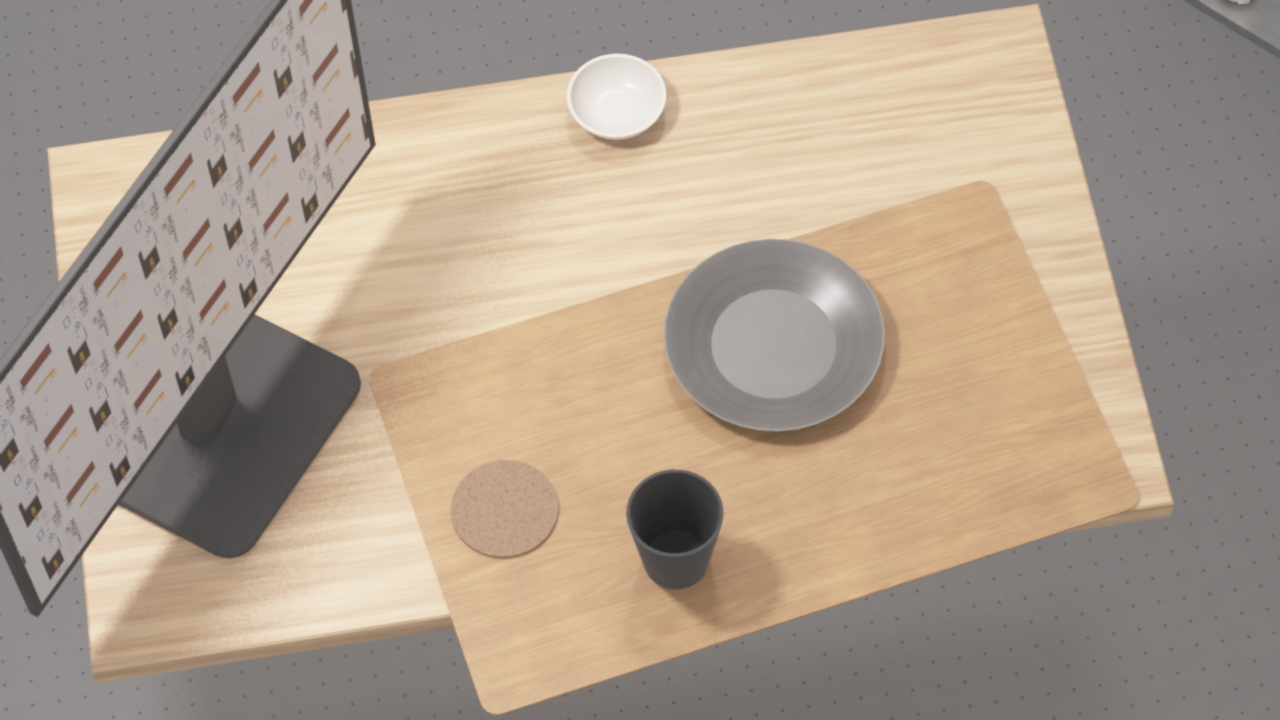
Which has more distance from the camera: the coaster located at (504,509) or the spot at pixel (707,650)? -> The spot at pixel (707,650).
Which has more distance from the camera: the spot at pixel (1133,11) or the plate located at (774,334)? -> The spot at pixel (1133,11).
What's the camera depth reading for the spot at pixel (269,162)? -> 270 cm.
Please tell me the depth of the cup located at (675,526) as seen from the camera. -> 282 cm.
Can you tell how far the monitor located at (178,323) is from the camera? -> 267 cm.
